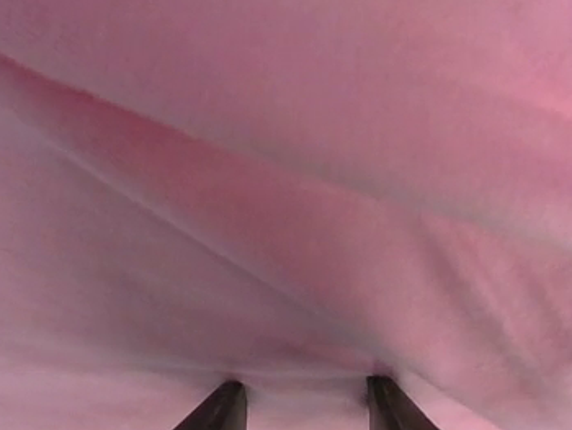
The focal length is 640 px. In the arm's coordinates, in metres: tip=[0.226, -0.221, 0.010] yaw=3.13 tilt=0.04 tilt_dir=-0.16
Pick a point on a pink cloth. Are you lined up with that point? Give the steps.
Pink cloth: pixel (111, 164)
Going straight down, the gripper lands at: (304, 383)
Gap right in the picture ≈ -0.032 m
Gap up in the picture ≈ 0.060 m
Picture right, in the arm's axes = (cos(yaw), sin(yaw)) = (cos(3.13), sin(3.13)) = (-1.000, 0.012)
Picture up, in the arm's axes = (-sin(yaw), cos(yaw)) = (-0.012, -1.000)
Move = gap right × picture right + gap up × picture up = -0.032 × (-1.000, 0.012) + 0.060 × (-0.012, -1.000) = (0.031, -0.060) m
Target = tip + move = (0.226, -0.221) + (0.031, -0.060) = (0.257, -0.281) m
Length of the move = √(0.031² + (-0.060)²) = 0.068 m
Lined up (within 0.02 m)? 0.068 ≥ 0.02, so no
